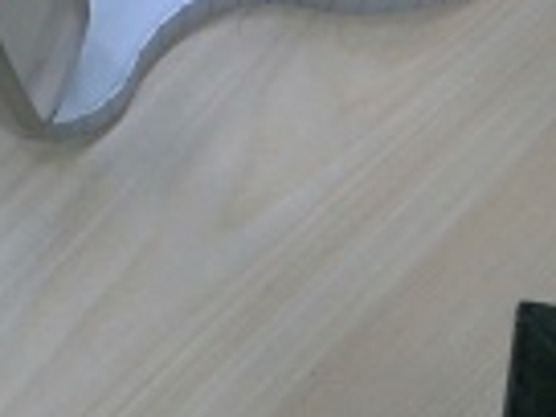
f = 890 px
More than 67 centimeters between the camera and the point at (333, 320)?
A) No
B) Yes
A
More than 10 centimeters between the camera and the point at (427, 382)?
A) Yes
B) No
A
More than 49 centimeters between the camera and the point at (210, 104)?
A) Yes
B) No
B
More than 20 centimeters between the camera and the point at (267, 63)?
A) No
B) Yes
B
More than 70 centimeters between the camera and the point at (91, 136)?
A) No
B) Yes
A
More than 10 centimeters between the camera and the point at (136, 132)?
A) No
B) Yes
B
